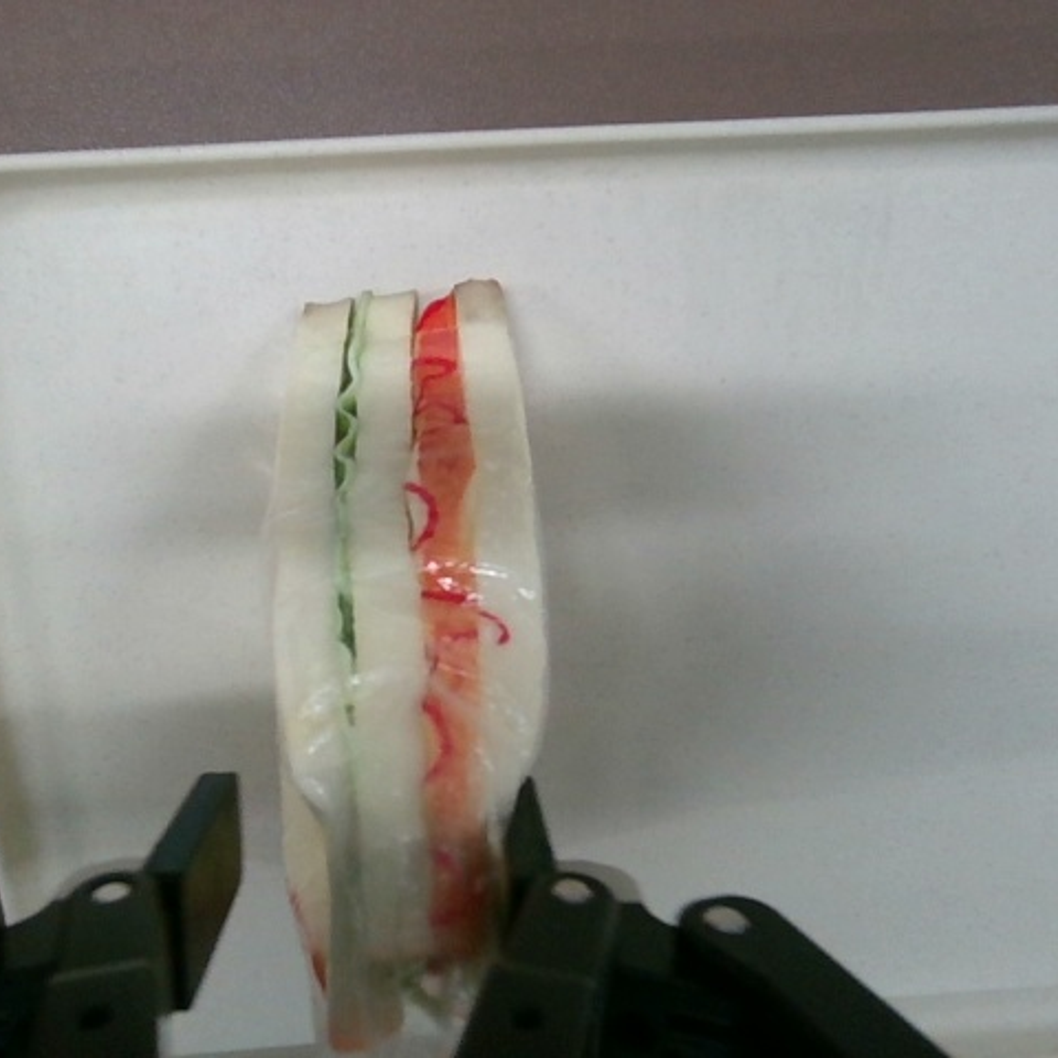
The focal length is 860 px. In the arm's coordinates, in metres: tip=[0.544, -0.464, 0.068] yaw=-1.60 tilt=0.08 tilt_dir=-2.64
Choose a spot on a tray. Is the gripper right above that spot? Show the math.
Tray: at (827, 351)
Where the gripper would land: (370, 814)
Gap right in the picture ≈ 0.113 m
Gap up in the picture ≈ 0.084 m
Picture right, in the arm's axes = (cos(yaw), sin(yaw)) = (cos(-1.60), sin(-1.60)) = (-0.029, -1.000)
Picture up, in the arm's axes = (-sin(yaw), cos(yaw)) = (1.000, -0.029)
Move = gap right * picture right + gap up * picture up = 0.113 * (-0.029, -1.000) + 0.084 * (1.000, -0.029) = (0.081, -0.115) m
New position = tip + move = (0.544, -0.464) + (0.081, -0.115) = (0.625, -0.579) m
Distance to move = sqrt(0.081^2 + (-0.115)^2) = 0.141 m
Lined up (within 0.02 m)? 0.141 >= 0.02, so no
